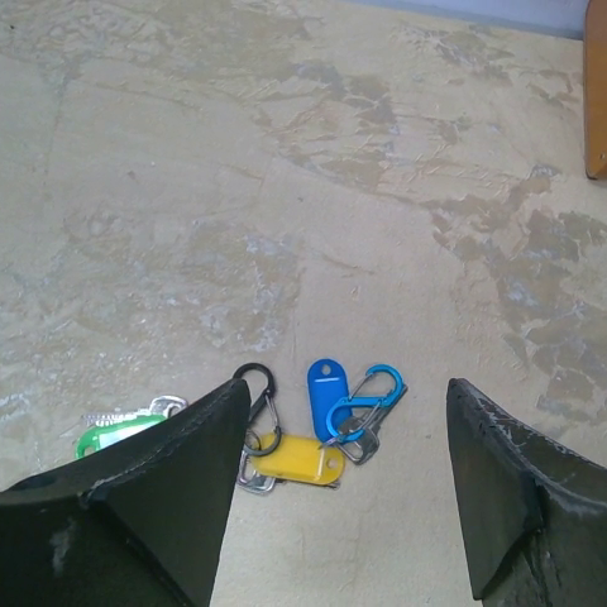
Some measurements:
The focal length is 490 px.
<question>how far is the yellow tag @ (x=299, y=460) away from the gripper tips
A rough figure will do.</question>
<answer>The gap is 13 centimeters.</answer>
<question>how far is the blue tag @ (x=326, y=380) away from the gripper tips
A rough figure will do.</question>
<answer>The gap is 13 centimeters.</answer>
